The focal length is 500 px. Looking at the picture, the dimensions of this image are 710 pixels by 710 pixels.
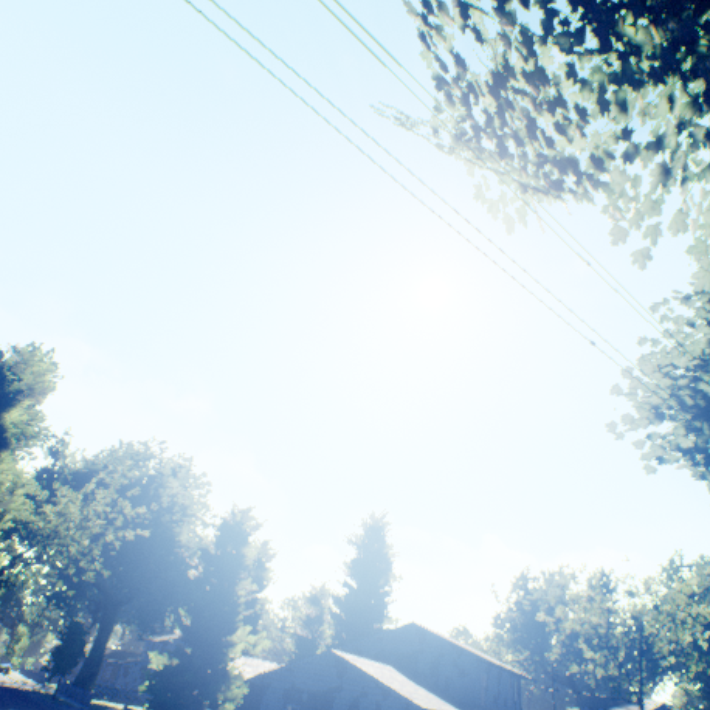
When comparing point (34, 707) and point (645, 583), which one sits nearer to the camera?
point (34, 707)

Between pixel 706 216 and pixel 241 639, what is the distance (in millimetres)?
37144

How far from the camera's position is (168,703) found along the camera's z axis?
1149 inches

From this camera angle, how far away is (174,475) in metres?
71.0

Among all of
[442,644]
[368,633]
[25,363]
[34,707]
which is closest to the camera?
[25,363]

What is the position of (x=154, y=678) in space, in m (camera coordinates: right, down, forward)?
(-12.68, 20.60, 29.87)

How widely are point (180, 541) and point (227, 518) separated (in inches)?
1227

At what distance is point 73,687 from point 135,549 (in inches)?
686

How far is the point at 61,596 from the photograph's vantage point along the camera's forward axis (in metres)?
65.0

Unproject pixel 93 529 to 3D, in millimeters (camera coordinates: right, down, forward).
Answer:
(-20530, 13989, 38667)

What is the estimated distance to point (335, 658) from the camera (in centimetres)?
2843

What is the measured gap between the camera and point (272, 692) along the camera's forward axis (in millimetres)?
29378

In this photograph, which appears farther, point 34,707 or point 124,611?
point 124,611

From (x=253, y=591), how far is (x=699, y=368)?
63013mm

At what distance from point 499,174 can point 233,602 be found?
34397mm

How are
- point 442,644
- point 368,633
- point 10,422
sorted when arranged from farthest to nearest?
point 368,633 > point 442,644 > point 10,422

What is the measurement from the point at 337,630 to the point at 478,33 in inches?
2434

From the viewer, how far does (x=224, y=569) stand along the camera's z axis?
34553 mm

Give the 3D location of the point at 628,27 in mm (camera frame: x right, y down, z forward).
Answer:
(3222, -3783, 6137)

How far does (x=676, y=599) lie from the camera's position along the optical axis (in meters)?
51.8

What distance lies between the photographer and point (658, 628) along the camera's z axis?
51262 millimetres

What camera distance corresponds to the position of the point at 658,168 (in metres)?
7.19
